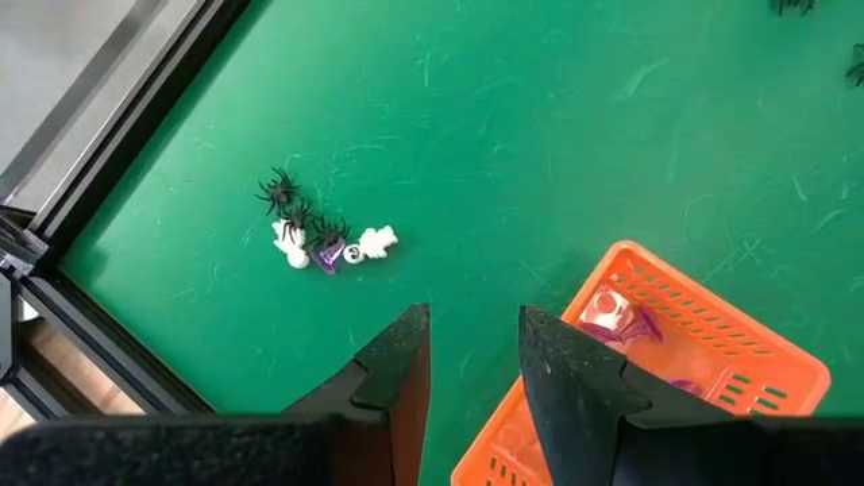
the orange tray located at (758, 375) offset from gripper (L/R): 15.9 cm to the right
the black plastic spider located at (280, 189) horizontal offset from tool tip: 12.0 cm to the left
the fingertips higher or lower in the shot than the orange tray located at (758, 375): higher
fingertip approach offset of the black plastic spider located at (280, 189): 20.5 cm
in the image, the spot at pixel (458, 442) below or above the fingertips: below
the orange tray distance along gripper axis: 9.4 cm
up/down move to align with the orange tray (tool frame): 8.6 cm down
